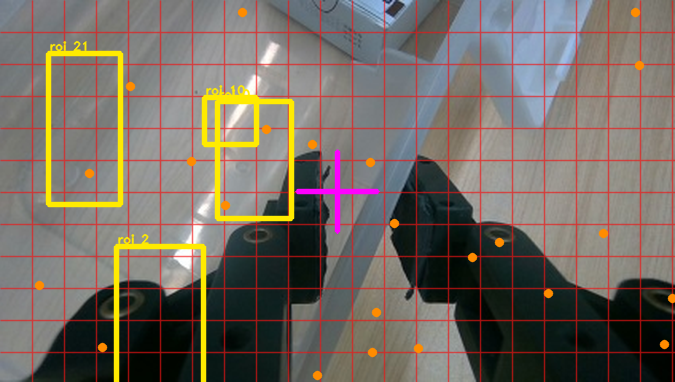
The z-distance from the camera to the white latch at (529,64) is 4.9 inches.
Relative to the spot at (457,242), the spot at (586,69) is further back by 4.1 inches.
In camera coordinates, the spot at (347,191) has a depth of 6.8 inches.
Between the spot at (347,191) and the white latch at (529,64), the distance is 3.7 inches.
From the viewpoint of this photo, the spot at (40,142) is 7.3 inches away.
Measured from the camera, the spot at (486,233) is 3.1 inches away.
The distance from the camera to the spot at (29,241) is 6.8 inches.
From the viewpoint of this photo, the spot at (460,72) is 7.4 inches away.
